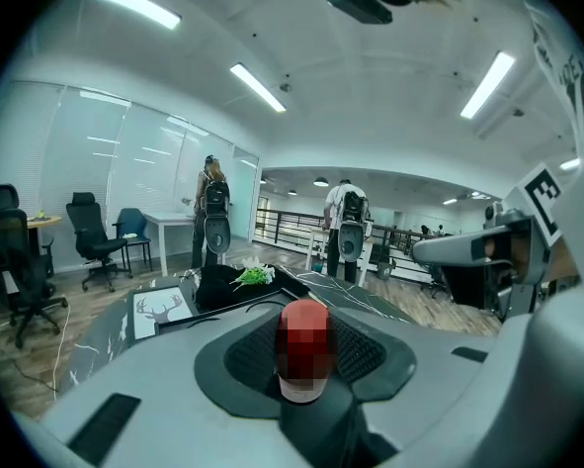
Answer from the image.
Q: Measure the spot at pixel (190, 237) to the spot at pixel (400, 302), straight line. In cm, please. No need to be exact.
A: 366 centimetres
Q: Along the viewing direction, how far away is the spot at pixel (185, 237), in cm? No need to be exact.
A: 247 centimetres
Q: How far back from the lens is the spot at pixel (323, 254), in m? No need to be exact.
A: 3.22 metres
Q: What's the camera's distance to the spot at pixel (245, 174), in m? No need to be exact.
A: 3.82 metres
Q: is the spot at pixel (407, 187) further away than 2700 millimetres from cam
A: Yes
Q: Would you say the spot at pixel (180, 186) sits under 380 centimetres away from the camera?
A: Yes
